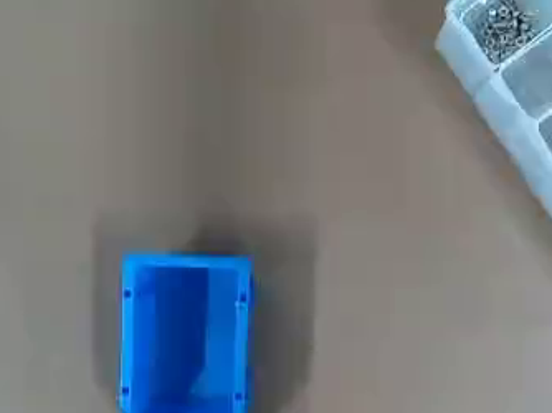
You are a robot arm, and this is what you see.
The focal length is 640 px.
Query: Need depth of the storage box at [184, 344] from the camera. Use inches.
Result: 25.3 inches
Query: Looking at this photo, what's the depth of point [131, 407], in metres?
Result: 0.574 metres
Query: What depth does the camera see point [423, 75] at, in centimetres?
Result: 63.8 centimetres
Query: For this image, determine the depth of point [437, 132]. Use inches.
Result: 25.0 inches
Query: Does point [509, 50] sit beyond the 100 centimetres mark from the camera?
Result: No
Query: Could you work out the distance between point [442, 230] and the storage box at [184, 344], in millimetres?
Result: 283 millimetres
